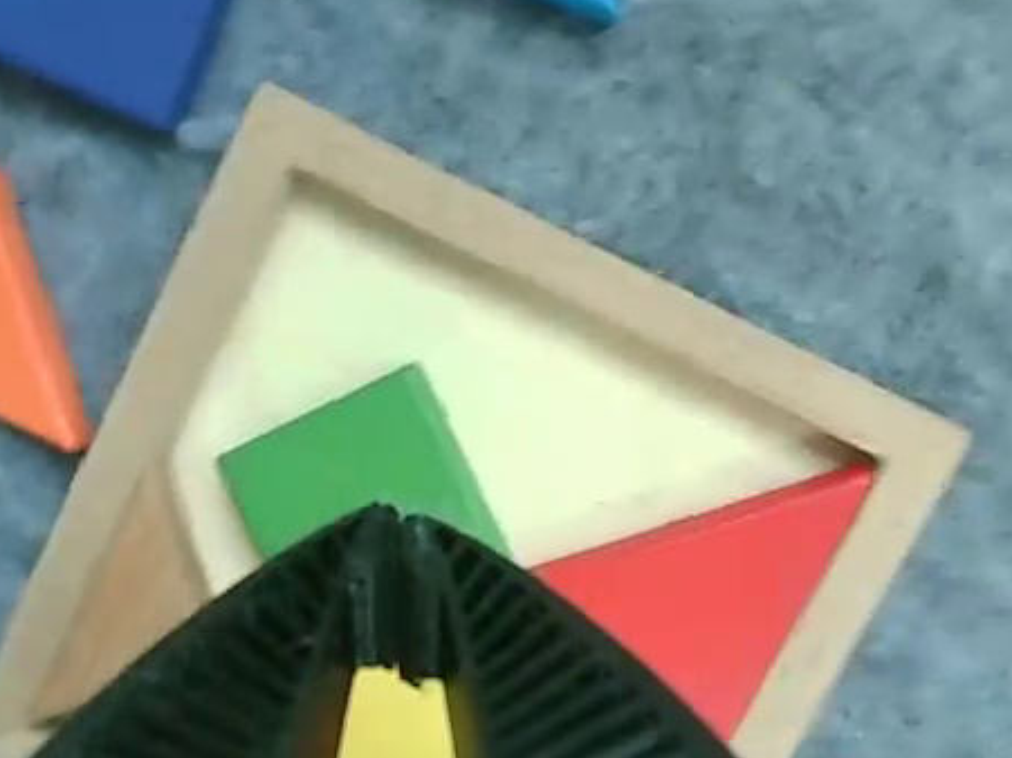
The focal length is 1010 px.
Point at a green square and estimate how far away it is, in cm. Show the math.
Position in the image: (342, 447)
Edges: (257, 553), (465, 455)
Span in the image = sqrt((465 - 257)^2 + (553 - 455)^2) = 230 px
Physical span ≈ 3.6 cm
Distance = focal length * physical span / span in the image = 1010 * 3.6 / 230 = 15.8 cm
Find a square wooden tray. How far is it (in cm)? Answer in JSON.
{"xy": [575, 265], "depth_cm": 15.4}
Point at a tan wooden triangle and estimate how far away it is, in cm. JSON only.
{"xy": [129, 606], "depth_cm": 16.2}
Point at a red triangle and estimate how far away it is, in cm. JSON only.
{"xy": [725, 581], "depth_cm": 15.4}
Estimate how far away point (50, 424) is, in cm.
16.0
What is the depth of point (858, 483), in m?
0.152
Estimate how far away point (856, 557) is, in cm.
15.3
